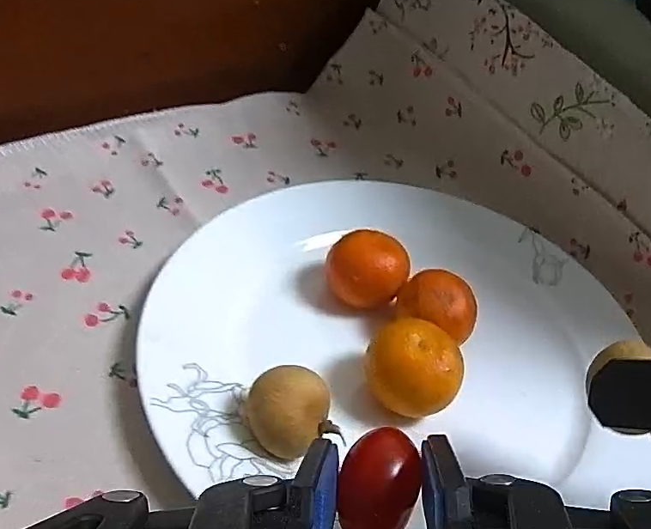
the surface at column 252, row 525–the surface at column 306, row 55 distance (cm)	34.3
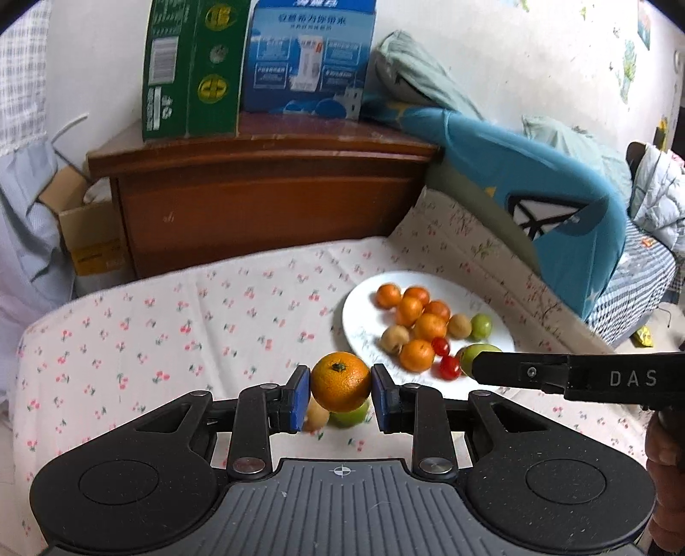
the surface at column 464, row 324–the surface at column 470, row 406 distance (cm)	27.2
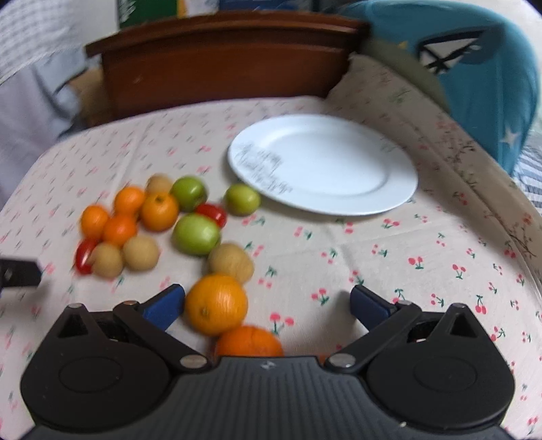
the surface at column 203, row 318–the surface at column 80, row 131 distance (cm)	67.5
